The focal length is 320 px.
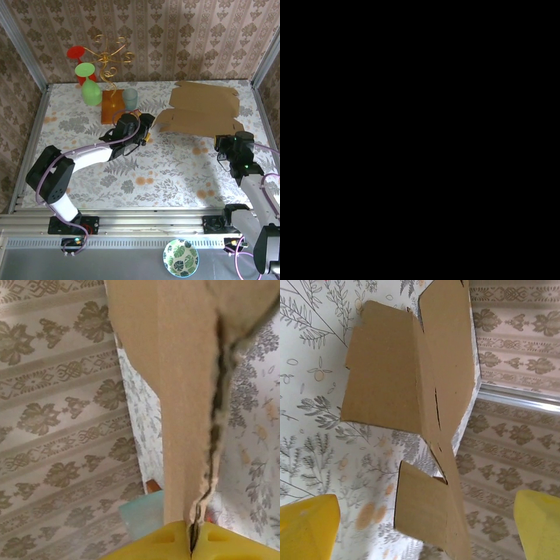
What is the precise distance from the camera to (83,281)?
1.631 ft

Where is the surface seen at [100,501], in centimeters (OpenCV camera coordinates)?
(-8.9, 18.9, 75.3)

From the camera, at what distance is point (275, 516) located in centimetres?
29.0

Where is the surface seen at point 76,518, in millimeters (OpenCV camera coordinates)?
(-143, 224, 746)

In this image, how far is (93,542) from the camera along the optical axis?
2.678 ft

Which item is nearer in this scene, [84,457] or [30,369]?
[30,369]

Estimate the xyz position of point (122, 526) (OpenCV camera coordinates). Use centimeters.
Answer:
(-4.4, 27.7, 83.4)

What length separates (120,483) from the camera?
75.3 centimetres

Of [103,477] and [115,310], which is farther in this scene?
[103,477]

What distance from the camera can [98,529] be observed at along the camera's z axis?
798 mm

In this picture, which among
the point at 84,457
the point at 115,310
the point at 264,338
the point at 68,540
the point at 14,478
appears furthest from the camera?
the point at 68,540

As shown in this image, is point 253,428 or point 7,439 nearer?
point 253,428

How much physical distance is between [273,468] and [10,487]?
0.52 m

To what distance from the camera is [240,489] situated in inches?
13.15

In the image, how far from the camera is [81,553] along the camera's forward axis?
2.675ft

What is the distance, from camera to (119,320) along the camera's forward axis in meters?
0.47

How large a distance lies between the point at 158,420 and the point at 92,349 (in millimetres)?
175

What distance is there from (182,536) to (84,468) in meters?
0.62

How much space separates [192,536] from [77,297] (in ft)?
1.61

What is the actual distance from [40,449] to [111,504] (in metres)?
0.25

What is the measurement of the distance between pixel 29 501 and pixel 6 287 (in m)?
0.40

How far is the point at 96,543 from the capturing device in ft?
2.70

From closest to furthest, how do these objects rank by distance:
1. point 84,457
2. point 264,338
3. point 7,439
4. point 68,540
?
point 264,338
point 7,439
point 84,457
point 68,540
